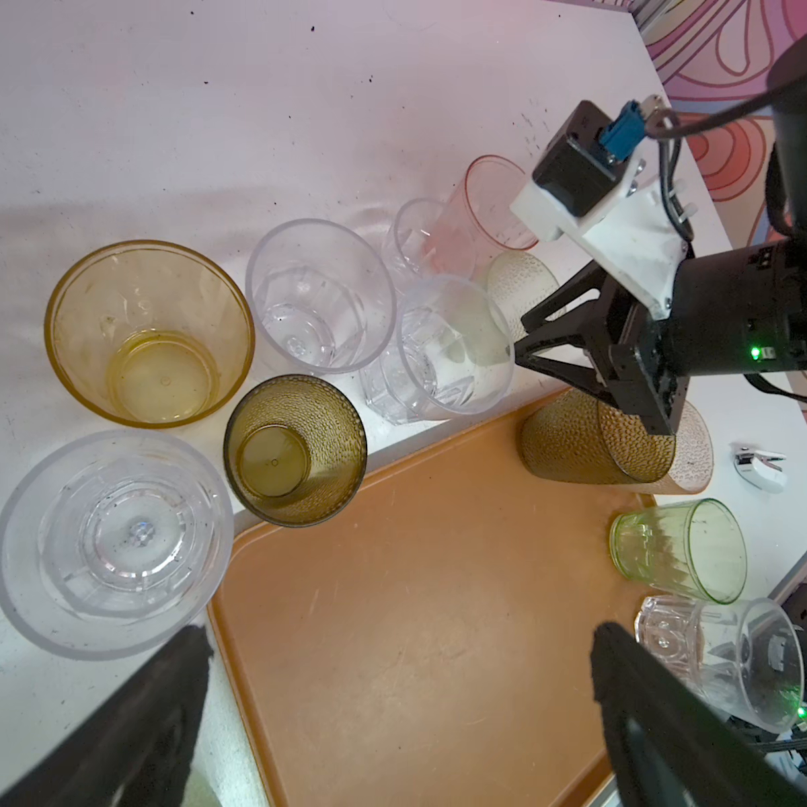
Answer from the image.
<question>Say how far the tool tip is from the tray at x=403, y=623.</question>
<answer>236 mm</answer>
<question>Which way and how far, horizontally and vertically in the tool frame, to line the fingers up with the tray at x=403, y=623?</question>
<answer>right by 5 mm and down by 182 mm</answer>
